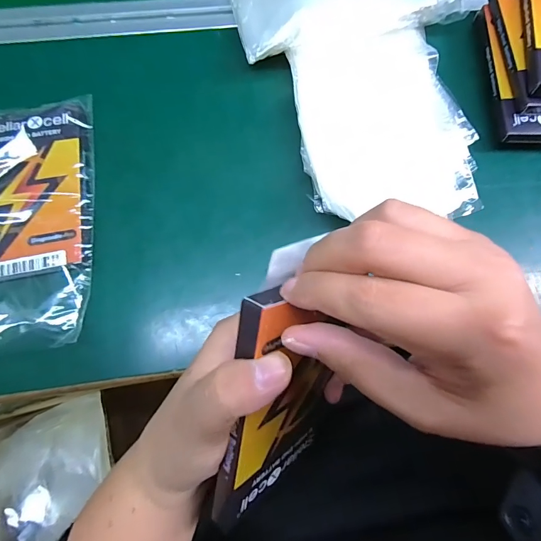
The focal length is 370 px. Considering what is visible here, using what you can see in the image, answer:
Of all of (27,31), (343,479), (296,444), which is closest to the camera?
(296,444)

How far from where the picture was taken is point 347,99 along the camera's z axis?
0.300 metres

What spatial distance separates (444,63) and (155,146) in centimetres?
27.4

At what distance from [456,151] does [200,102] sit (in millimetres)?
228

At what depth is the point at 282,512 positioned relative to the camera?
0.253 meters

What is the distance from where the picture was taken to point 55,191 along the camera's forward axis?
29.6 cm

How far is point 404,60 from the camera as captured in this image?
0.297 metres

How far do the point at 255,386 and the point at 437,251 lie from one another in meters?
0.087

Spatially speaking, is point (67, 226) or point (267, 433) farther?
point (67, 226)

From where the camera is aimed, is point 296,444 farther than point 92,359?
No

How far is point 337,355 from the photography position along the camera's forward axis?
14.5 centimetres

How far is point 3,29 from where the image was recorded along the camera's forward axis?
1.192 feet

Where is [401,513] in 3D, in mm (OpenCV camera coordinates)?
(85, 153, 241)

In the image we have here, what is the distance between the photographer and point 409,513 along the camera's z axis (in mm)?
239

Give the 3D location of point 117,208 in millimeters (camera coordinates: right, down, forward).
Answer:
(-116, -49, 299)

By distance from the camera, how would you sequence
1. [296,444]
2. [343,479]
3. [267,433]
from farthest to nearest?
[343,479]
[296,444]
[267,433]

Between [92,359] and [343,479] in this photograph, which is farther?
[92,359]

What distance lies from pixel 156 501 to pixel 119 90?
30.9 cm

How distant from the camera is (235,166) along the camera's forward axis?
31.3cm

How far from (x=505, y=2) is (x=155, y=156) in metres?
0.325

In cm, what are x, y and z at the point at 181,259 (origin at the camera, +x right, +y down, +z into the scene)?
(-6.8, -1.1, 30.2)

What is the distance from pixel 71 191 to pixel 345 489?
0.288m

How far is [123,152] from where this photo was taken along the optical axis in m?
0.311
